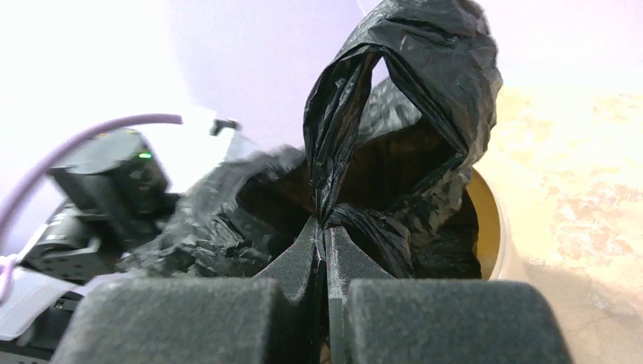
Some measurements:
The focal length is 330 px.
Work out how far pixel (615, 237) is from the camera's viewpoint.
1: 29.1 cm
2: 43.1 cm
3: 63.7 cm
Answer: 2
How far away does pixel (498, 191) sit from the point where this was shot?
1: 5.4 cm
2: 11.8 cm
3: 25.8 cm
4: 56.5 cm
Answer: 4
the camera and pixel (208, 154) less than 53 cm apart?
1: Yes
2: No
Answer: 1
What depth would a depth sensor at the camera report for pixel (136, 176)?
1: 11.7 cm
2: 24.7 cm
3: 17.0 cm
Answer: 2
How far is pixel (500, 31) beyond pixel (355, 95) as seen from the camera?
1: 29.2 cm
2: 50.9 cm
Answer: 2
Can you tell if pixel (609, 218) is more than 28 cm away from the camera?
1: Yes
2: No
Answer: 1
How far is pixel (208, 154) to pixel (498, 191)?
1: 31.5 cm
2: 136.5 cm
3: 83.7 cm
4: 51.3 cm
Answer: 4
